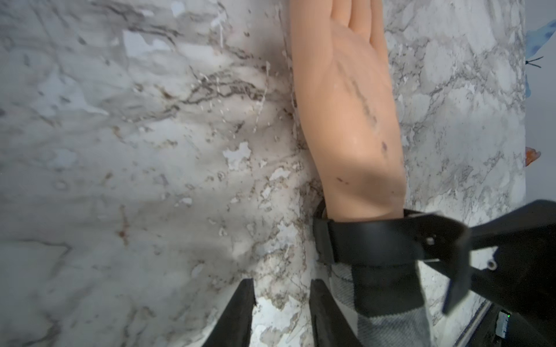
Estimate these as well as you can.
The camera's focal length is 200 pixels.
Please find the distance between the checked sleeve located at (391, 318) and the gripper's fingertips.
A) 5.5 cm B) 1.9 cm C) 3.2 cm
A
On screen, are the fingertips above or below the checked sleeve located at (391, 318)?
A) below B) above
B
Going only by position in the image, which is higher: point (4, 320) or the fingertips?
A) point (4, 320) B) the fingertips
B
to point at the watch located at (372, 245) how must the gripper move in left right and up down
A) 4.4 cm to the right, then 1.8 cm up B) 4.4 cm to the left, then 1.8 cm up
A
